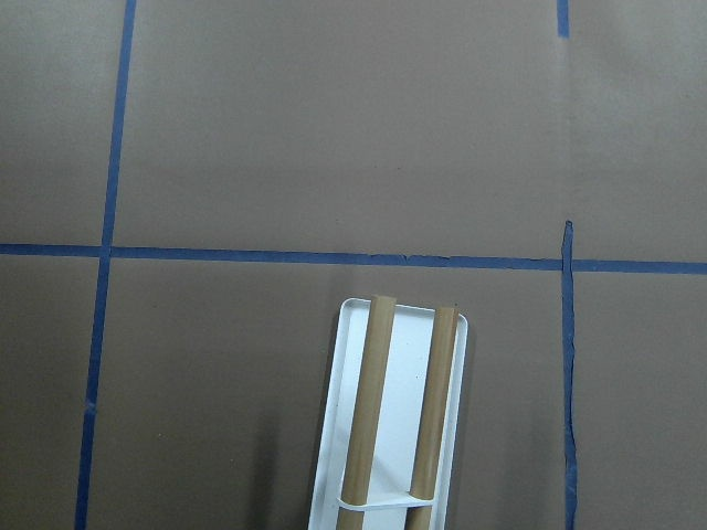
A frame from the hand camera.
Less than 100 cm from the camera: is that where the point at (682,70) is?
yes
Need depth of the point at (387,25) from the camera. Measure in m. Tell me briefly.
From the lens, the point at (387,25) is about 0.472 m away.
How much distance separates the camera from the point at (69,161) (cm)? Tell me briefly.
The point at (69,161) has a depth from the camera of 47.2 cm.
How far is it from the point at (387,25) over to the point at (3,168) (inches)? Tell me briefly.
The distance from the point at (387,25) to the point at (3,168) is 14.9 in.
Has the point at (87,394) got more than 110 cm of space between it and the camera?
no
